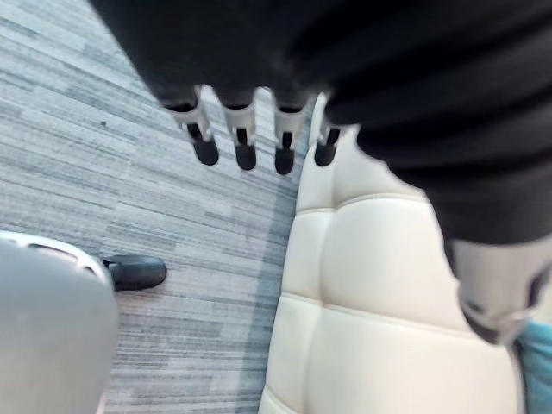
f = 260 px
Q1. Would you say the spot at (49, 85) or the spot at (170, 70) is farther from the camera?
A1. the spot at (49, 85)

Q2. Can you tell how far the spot at (254, 80) is from the camera?
A2. about 0.076 m

Q3. What is the direct line distance between the spot at (49, 85) and the spot at (183, 322)?
A3. about 0.538 m

Q4. Please tell me the depth of the spot at (376, 116) as seen from the camera.
A4. about 0.067 m

Q5. Would you say the spot at (65, 156) lies more than 0.3 m from where the camera is?
A5. yes

Q6. What depth would a depth sensor at the camera report for the spot at (50, 143)?
A6. about 0.489 m

Q7. Checking: how far is the spot at (254, 80) from the spot at (65, 156)?
A7. about 0.591 m

Q8. For this image, determine the depth of the spot at (183, 322).
A8. about 0.557 m

